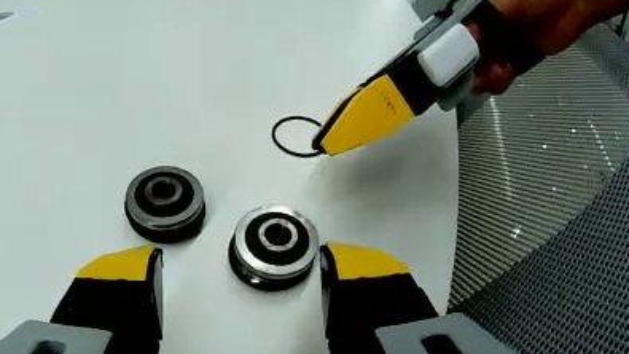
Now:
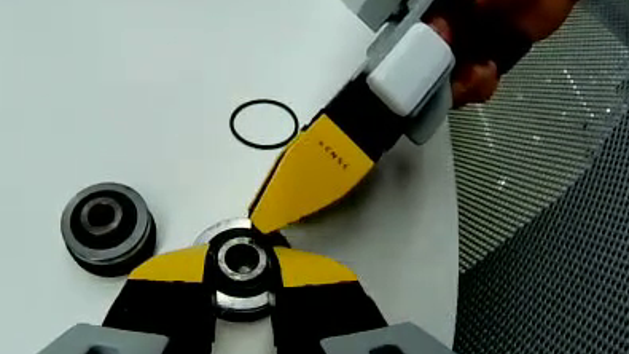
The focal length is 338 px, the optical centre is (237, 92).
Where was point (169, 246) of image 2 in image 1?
[216, 221]
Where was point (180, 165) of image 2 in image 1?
[228, 161]
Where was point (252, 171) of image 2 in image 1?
[288, 172]
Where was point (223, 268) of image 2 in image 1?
[262, 240]
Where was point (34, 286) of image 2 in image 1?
[90, 246]
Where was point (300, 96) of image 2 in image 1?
hidden
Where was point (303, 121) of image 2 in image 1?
hidden
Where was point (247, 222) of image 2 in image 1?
[283, 208]
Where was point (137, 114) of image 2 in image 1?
[192, 116]
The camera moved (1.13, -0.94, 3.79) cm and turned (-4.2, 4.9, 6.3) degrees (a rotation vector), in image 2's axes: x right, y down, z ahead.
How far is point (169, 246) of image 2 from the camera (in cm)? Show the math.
In image 1: (216, 221)
Lens distortion: too large to triangulate
Estimated depth ~ 14.3 cm
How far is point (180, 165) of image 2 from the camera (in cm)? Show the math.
In image 1: (228, 161)
Lens distortion: small
Corrected for the turn = (228, 161) rotated by (4.2, -4.9, -6.3) degrees = (206, 138)
Shift in y = 138 - 165 = -27 px
Pixels from centre = 138 - 92 = 46 px
Depth = (focal length * move down - pixels from centre * move ahead) / shift = (338 * (-0.94) - 46 * 3.79) / (-27) = (-317.72 - 174.34) / (-27) = -492.06 / (-27) = 18.2 cm
